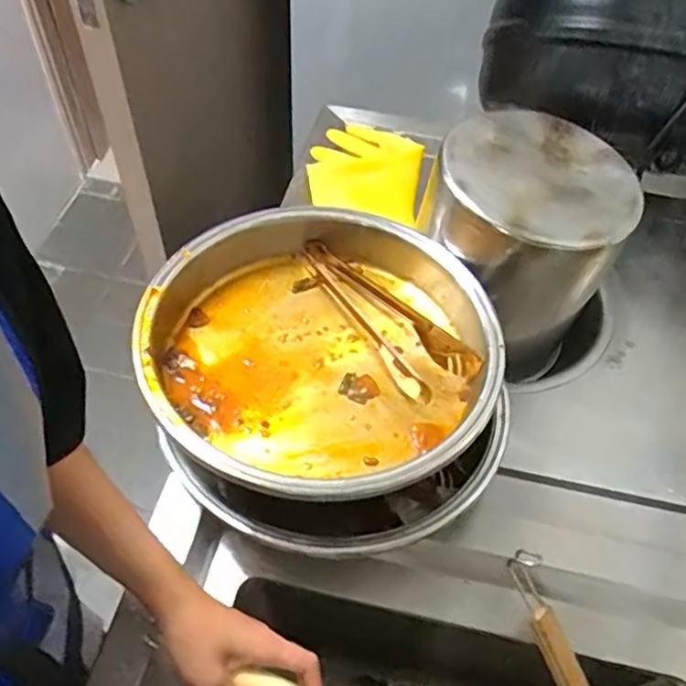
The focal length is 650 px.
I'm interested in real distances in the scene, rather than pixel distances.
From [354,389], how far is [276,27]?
2.640 feet

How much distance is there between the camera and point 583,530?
59.9 cm

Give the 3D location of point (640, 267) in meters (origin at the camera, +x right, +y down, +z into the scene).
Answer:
(0.398, -0.101, 0.872)

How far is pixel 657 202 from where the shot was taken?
2.897ft

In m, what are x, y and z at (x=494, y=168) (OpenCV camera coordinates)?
(0.150, -0.173, 0.647)

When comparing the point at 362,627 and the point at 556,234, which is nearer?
the point at 556,234

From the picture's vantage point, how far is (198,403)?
585 mm

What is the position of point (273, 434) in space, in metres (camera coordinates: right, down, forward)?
(-0.062, 0.081, 0.582)

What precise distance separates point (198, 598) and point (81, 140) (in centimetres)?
157.5

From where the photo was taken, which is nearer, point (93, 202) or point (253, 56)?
point (253, 56)

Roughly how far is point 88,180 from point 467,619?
1.641 metres

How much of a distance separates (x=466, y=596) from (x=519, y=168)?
411mm

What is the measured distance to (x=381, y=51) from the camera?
1.561 meters

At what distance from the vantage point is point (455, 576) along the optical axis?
58.7 centimetres

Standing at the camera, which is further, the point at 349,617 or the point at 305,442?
the point at 349,617

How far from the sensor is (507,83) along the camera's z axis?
90.9 centimetres

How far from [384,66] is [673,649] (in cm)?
138.6

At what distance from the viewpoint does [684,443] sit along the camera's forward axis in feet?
2.274

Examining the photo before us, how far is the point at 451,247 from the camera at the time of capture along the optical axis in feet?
2.199

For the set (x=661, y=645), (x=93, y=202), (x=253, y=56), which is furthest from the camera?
(x=93, y=202)

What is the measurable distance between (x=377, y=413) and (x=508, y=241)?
7.96 inches

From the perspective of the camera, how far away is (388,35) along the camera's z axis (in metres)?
1.514

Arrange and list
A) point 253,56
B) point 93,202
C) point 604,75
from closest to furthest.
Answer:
point 604,75, point 253,56, point 93,202
